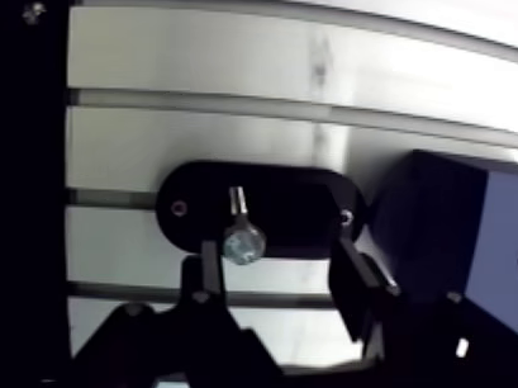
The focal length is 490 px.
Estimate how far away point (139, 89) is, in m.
0.226
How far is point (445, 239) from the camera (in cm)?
19.9
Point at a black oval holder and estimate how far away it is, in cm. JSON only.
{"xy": [296, 195], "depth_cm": 23.0}
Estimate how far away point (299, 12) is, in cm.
22.3
